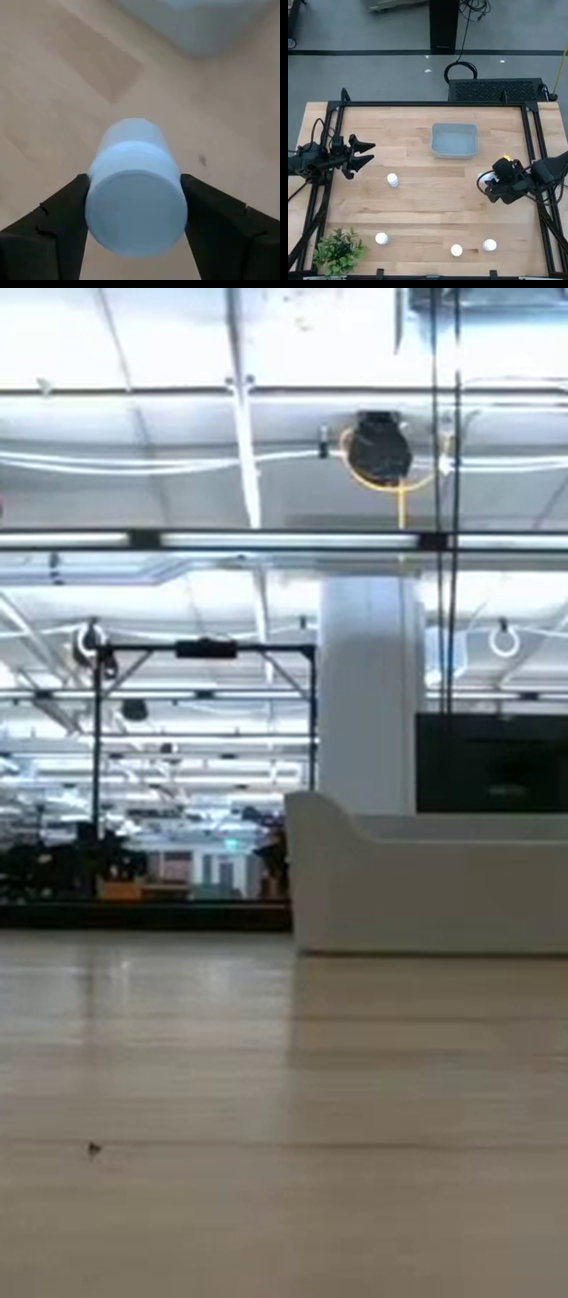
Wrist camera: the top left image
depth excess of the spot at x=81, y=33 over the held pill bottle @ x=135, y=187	178 millimetres
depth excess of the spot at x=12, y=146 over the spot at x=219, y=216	163 millimetres
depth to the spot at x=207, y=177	219 millimetres
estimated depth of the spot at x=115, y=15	263 millimetres
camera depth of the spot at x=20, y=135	239 millimetres
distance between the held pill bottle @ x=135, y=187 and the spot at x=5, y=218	194 millimetres
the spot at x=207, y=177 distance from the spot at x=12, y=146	185 millimetres
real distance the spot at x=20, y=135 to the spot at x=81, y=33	125 millimetres
